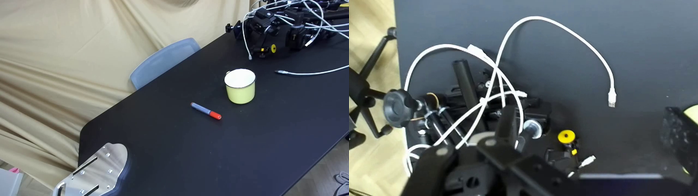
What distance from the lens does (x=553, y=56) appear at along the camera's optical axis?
0.532 metres

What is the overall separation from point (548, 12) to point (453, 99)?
0.273 metres

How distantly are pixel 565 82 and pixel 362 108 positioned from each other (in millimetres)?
1117

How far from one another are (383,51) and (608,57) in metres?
1.511

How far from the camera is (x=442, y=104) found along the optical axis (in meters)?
0.588

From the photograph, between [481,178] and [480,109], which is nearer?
[481,178]

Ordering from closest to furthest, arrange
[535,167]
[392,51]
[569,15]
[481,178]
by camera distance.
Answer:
[535,167] → [481,178] → [569,15] → [392,51]

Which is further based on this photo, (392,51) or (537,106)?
(392,51)

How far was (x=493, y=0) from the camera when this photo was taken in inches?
20.67

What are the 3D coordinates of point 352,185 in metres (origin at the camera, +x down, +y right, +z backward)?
(0.652, -1.277, -2.155)

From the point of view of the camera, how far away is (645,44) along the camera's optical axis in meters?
0.476

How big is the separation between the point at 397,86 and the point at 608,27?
1518mm

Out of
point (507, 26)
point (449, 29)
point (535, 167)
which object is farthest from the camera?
point (449, 29)

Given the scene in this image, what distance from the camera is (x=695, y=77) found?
47.2 centimetres

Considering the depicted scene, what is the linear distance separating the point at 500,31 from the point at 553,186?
0.490 meters

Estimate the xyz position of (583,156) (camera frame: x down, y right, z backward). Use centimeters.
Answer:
(13.0, 13.2, -59.5)

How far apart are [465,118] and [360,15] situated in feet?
4.689

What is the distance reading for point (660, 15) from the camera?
0.452m

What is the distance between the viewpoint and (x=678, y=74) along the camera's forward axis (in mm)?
479

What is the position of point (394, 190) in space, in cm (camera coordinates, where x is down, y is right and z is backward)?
(66.4, -92.2, -204.7)

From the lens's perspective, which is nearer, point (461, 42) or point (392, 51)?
point (461, 42)

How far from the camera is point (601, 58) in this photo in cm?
50.3

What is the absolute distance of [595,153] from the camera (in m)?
0.584
